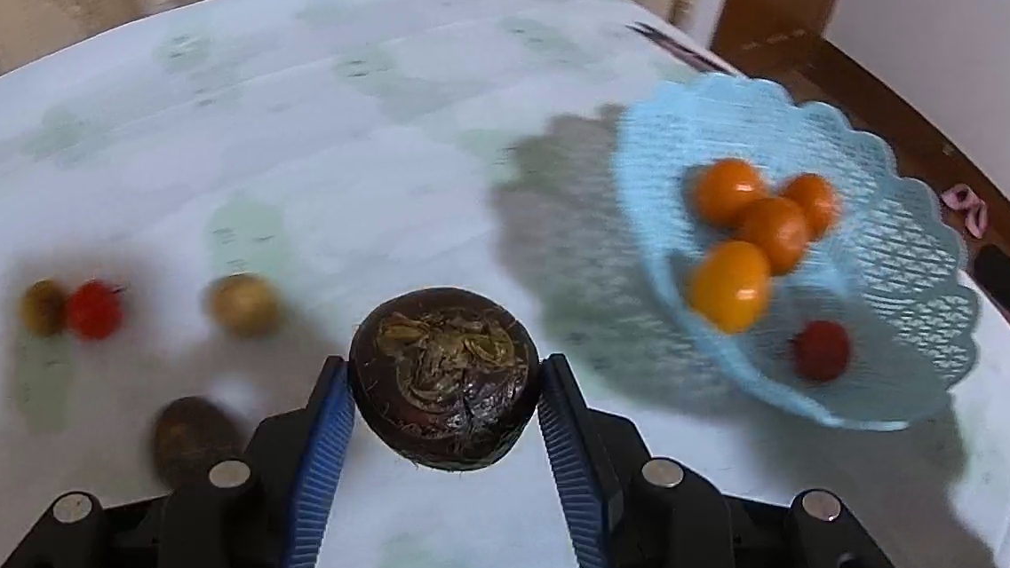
### gripper aperture needed for the dark fruit located at (x=441, y=377)?
42 mm, roughly.

### Estimate the distance between the camera and the dark fruit located at (x=441, y=377).
It's 105 mm away.

### Camera distance of the red fruit located at (x=822, y=351)?
205 mm from the camera.

### how far apart the dark fruit located at (x=441, y=377) and the table located at (x=290, y=106)
263 mm

### How far is the table located at (x=290, y=106) from me, looking through this camera?
The table located at (x=290, y=106) sits about 326 mm away.

